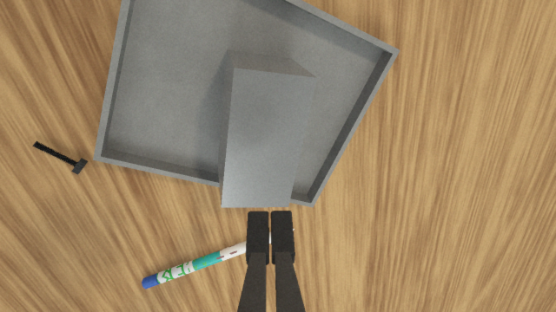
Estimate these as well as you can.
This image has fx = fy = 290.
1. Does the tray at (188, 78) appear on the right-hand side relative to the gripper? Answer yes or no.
no
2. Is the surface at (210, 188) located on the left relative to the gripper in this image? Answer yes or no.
yes
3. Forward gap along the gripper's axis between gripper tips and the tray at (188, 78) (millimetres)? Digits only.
81
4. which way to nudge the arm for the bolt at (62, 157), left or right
left
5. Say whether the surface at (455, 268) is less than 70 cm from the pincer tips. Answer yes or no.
yes
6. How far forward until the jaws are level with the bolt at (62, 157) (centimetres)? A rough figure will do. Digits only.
6
